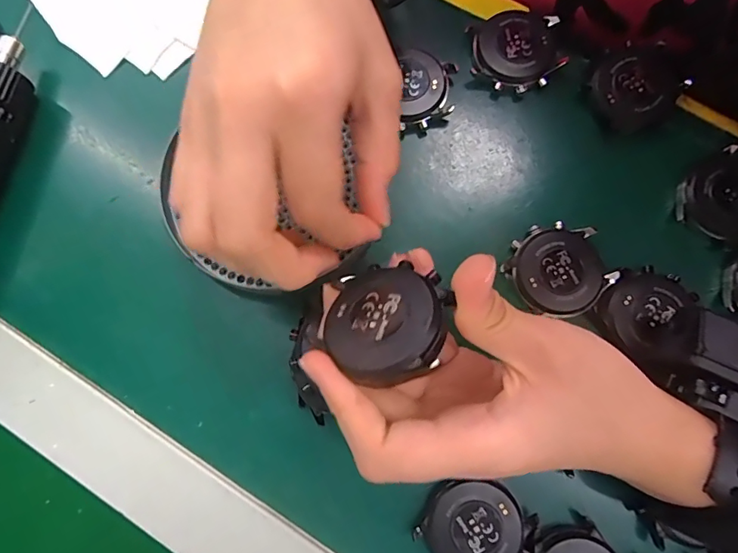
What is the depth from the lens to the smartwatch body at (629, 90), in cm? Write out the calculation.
Edge pixels: (592, 108), (674, 68)
Real size across the line of sight ≈ 5.0 cm
Size in pixels = √((674 − 592)² + (108 − 68)²) = 91 px
Focal length ≈ 470 px
Distance = focal length × real size ÷ size in pixels = 470 × 5.0 ÷ 91 = 25.8 cm
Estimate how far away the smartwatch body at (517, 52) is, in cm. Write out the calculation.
Edge pixels: (471, 57), (569, 58)
Real size across the line of sight ≈ 5.4 cm
Size in pixels = √((569 − 471)² + (58 − 57)²) = 98 px
Distance = focal length × real size ÷ size in pixels = 470 × 5.4 ÷ 98 = 25.9 cm
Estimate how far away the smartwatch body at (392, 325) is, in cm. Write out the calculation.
Edge pixels: (323, 328), (447, 328)
Real size across the line of sight ≈ 4.5 cm
Size in pixels = 447 − 323 = 124 px
Distance = focal length × real size ÷ size in pixels = 470 × 4.5 ÷ 124 = 17.1 cm
